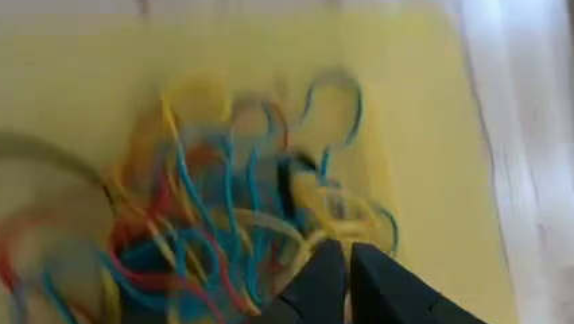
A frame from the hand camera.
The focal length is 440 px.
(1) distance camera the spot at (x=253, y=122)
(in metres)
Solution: 0.254 metres
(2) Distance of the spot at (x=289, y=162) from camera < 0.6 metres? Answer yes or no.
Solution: yes
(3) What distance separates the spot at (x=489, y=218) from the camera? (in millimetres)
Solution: 295 millimetres
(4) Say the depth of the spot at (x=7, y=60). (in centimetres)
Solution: 22.2 centimetres
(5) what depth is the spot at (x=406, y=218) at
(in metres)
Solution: 0.273 metres
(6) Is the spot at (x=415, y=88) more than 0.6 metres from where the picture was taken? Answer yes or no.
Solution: no
